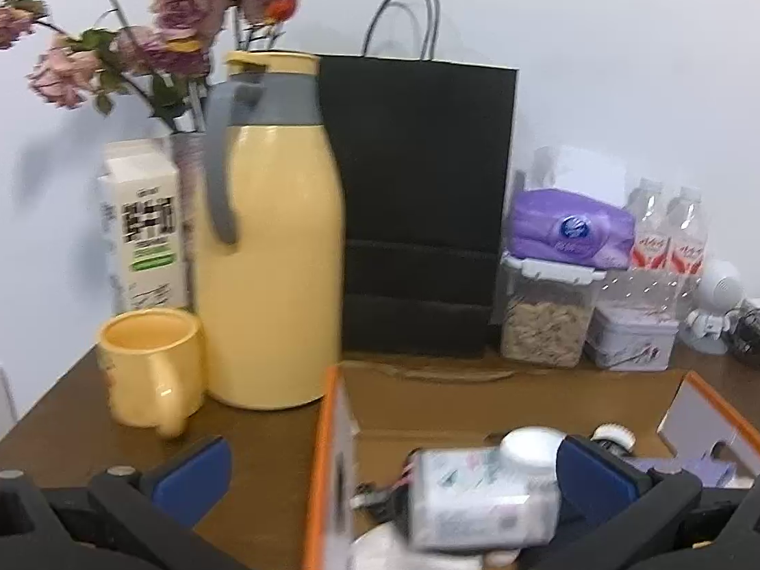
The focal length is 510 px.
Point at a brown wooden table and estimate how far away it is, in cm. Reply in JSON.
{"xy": [263, 437], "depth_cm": 41.3}
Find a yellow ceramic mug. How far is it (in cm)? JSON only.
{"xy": [152, 366], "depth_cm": 36.9}
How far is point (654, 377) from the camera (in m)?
0.419
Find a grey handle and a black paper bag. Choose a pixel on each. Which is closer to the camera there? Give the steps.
Grey handle: at (217, 164), depth ≈ 33.9 cm
Black paper bag: at (426, 205), depth ≈ 53.3 cm
Depths: 33.9 < 53.3
Closer to the camera: grey handle
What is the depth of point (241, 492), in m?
0.347
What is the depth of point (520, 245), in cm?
53.3
